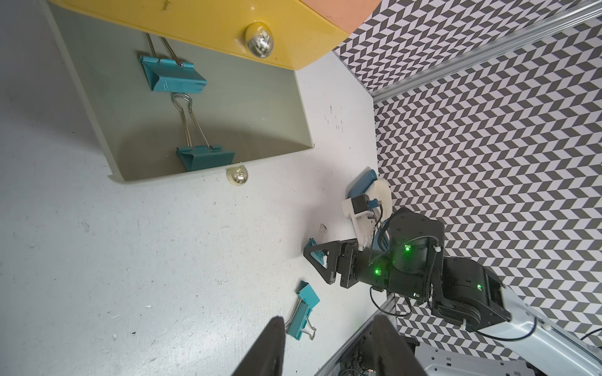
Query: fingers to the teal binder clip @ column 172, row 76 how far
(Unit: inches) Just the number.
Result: 10.2
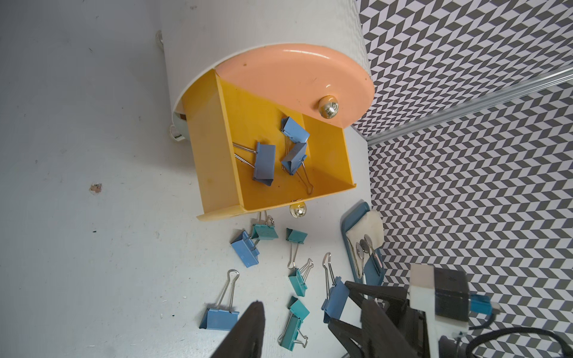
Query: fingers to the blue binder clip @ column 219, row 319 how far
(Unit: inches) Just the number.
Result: 10.6
